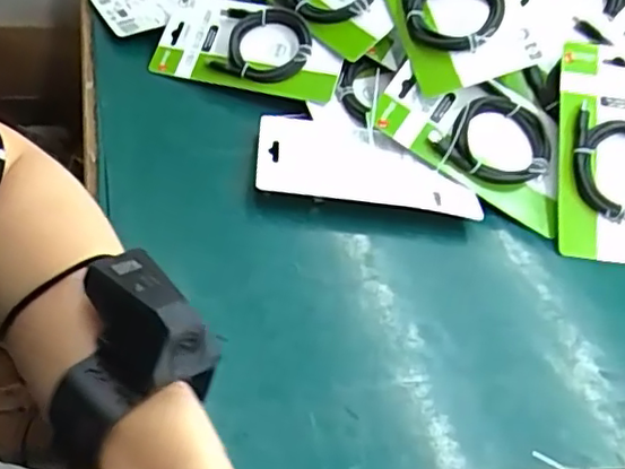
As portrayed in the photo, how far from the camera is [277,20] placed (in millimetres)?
632

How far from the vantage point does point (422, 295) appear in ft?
1.677

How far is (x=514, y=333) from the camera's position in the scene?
0.498 m

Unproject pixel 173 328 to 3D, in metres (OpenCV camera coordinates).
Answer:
(-0.051, 0.035, 0.253)

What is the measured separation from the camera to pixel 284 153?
57.7cm

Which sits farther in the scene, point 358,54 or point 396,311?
point 358,54

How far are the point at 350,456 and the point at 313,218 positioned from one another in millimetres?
201

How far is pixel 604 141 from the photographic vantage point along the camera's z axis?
0.588 meters

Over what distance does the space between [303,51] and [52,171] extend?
1.077 feet

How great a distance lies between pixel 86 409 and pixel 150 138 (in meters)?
0.342

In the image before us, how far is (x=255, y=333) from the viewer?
46.0cm

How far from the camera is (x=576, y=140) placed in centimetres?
58.4

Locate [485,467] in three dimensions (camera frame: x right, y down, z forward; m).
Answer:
(0.098, 0.134, 0.423)

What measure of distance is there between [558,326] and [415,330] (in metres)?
0.107

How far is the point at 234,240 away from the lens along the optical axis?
52.0cm

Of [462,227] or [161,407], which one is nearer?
[161,407]

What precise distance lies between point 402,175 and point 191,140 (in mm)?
181

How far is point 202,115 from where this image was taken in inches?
24.18

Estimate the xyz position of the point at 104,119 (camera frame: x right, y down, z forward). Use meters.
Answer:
(-0.179, -0.099, 0.575)

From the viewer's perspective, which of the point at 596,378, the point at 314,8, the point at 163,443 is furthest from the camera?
the point at 314,8

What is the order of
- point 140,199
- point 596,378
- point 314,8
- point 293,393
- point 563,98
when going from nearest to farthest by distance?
point 293,393 → point 596,378 → point 140,199 → point 563,98 → point 314,8

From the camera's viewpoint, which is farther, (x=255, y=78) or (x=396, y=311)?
(x=255, y=78)

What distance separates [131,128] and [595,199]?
38.3cm
